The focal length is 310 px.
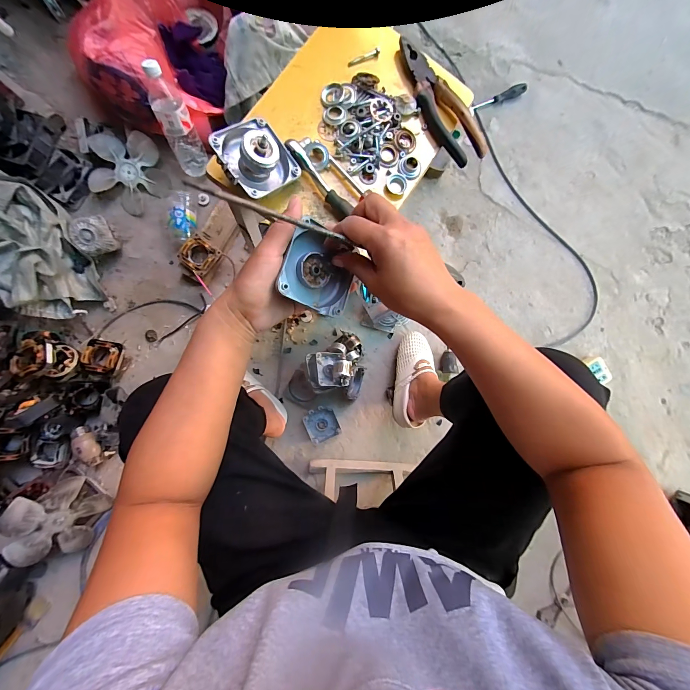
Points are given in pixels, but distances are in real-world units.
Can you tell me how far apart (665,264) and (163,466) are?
1.318m

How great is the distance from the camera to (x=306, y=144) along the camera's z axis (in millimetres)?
405

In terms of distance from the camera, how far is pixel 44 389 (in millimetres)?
750

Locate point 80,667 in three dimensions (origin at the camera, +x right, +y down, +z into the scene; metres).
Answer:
(-0.144, 0.175, 0.168)

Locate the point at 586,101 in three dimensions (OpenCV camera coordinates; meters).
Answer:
(0.705, -0.712, 0.907)

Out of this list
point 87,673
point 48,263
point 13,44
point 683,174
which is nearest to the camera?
point 87,673

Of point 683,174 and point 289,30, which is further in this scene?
point 683,174

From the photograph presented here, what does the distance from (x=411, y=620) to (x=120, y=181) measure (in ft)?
3.362

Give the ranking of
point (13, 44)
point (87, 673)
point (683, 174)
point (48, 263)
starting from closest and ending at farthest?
1. point (87, 673)
2. point (48, 263)
3. point (13, 44)
4. point (683, 174)

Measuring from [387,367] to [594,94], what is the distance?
101.7cm

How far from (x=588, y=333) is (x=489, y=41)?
913 millimetres

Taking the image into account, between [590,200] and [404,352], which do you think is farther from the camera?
[590,200]

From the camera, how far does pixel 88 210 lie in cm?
79.8

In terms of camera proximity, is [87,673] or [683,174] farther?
[683,174]

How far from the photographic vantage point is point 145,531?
26.2cm

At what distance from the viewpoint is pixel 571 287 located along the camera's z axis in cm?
89.9

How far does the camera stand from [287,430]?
83.4 centimetres

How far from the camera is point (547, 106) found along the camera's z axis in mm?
888

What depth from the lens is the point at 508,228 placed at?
0.891 metres

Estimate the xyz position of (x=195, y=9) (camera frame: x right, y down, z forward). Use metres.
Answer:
(-0.353, -0.793, 0.732)

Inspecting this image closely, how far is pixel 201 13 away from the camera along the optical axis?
73.8 centimetres

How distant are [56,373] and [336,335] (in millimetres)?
660

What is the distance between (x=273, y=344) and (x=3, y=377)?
60.2 cm
